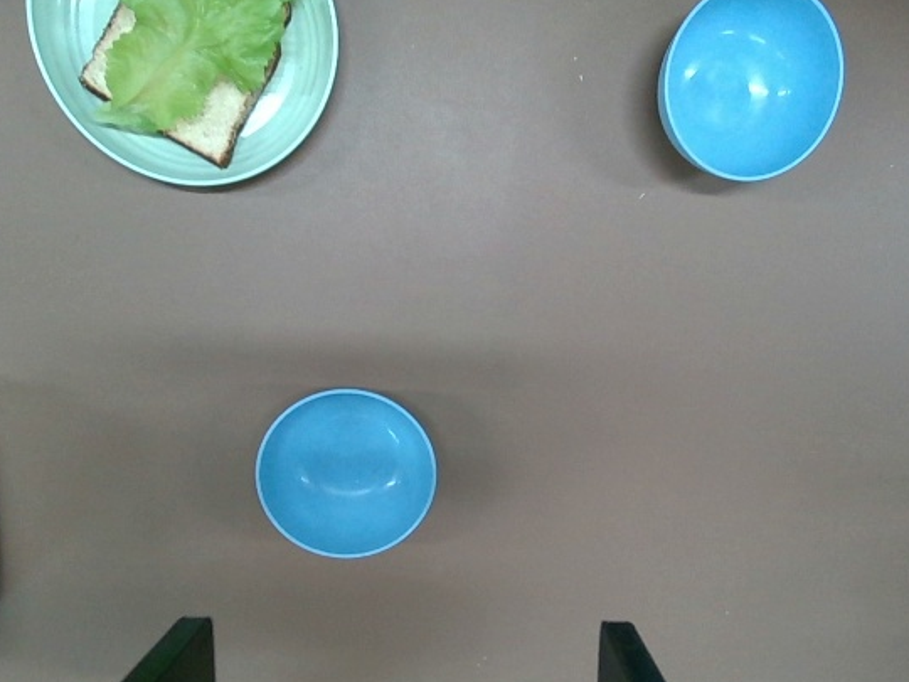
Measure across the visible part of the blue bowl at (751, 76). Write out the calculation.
Actual size ≈ 12.9 cm
Edges: (673, 38), (831, 117)
Size in the image = √((831 - 673)² + (117 - 38)²) = 177 px
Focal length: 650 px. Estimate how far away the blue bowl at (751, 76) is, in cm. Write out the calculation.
Distance from the camera = focal length · actual size / size in the image = 650 · 12.9 / 177 = 47.4 cm
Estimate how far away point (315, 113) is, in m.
0.46
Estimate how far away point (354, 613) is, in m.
0.57
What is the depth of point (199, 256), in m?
0.49
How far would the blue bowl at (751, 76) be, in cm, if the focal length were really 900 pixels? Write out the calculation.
Distance from the camera = focal length · actual size / size in the image = 900 · 12.9 / 177 = 65.6 cm
